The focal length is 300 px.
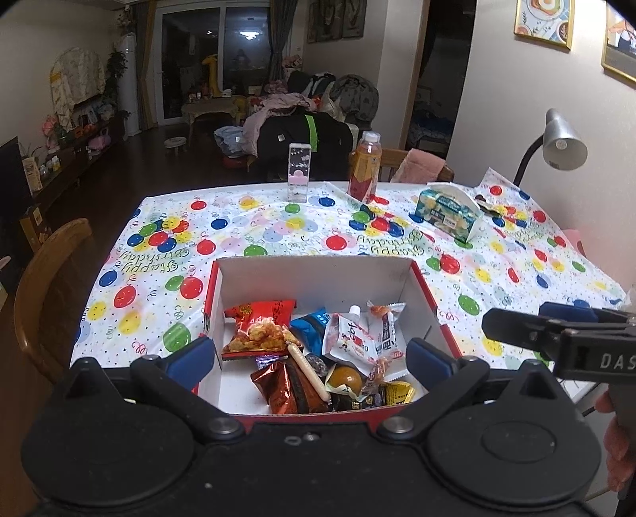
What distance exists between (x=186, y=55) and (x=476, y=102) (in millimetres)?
4536

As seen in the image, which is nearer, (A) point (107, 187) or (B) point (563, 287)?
(B) point (563, 287)

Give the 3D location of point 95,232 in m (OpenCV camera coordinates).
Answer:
(-1.584, -0.282, 1.738)

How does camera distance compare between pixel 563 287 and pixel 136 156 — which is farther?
pixel 136 156

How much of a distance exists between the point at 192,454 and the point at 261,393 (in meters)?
0.322

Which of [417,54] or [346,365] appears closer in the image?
[346,365]

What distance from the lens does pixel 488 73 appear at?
3.073ft

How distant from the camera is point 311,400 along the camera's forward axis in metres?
0.311

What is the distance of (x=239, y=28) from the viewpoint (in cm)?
341.8

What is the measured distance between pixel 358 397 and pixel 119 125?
4.620 metres

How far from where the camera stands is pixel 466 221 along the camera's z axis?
2.036ft

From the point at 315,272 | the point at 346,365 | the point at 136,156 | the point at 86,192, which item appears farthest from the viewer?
the point at 136,156

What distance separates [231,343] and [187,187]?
230.2cm

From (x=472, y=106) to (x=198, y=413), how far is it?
1535 mm

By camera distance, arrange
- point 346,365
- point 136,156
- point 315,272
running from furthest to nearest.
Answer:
point 136,156, point 315,272, point 346,365

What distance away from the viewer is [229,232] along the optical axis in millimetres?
600

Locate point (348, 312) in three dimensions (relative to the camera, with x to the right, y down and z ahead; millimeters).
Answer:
(57, 66, 459)

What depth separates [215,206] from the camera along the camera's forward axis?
2.233 feet

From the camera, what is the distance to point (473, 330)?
17.56 inches

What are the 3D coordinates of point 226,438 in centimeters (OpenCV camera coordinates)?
(-1.8, 3.6, 5.5)

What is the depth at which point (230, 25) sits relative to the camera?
3.346 m

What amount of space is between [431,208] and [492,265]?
204 mm

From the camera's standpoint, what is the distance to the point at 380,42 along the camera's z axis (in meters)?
1.736
